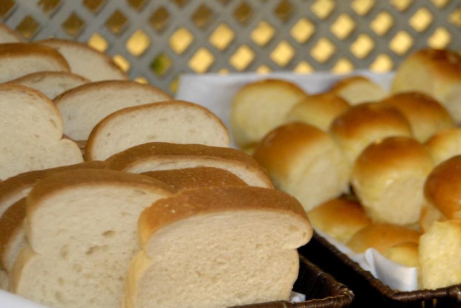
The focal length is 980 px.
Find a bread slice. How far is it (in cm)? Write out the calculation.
Pixel: (213, 256)
Endpoints: (123, 304), (302, 209)
Size in pixels = √((302 − 123)² + (304 − 209)²) = 203 px
Actual size ≈ 11.8 cm
Distance = focal length × actual size ÷ size in pixels = 980 × 11.8 ÷ 203 = 57.0 cm
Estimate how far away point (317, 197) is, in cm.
84.8
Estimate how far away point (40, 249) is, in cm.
55.8
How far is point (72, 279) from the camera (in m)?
0.574
